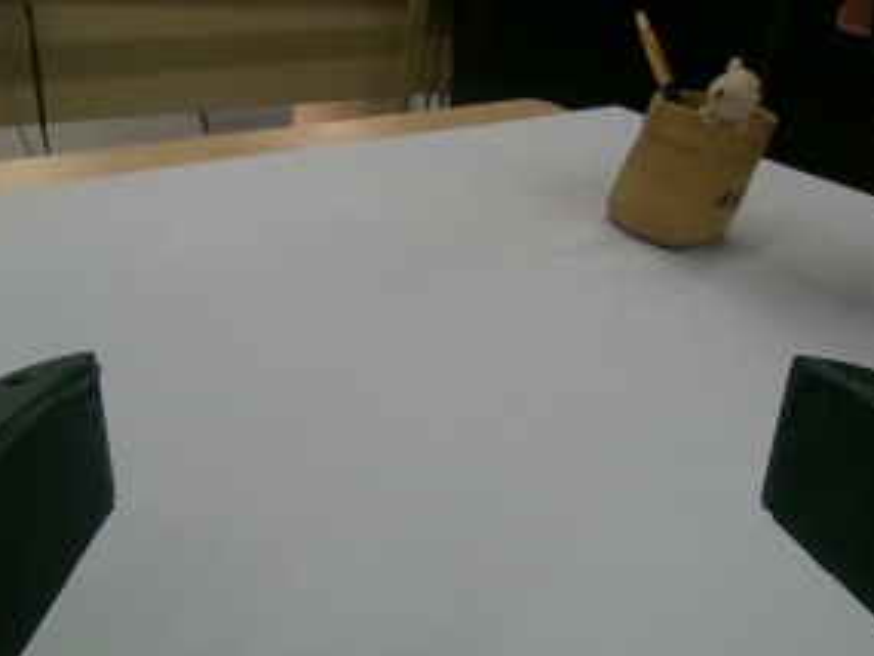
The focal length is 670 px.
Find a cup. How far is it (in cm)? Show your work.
Pixel: (676, 194)
Edges: (655, 244), (709, 124)
Size in the image = √((709 − 655)² + (244 − 124)²) = 132 px
Physical size ≈ 7.2 cm
Depth = focal length × physical size ÷ size in the image = 670 × 7.2 ÷ 132 = 36.5 cm
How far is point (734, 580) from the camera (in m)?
0.206
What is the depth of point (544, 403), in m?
0.267
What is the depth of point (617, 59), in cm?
122.2
